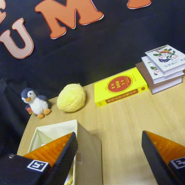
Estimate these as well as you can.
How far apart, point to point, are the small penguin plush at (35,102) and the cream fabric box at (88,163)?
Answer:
555 millimetres.
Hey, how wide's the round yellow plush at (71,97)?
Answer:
146 millimetres.
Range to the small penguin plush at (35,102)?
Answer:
655 millimetres.
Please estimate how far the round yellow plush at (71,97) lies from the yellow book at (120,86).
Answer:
240 millimetres.
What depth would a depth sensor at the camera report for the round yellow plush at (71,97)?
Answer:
586 millimetres.
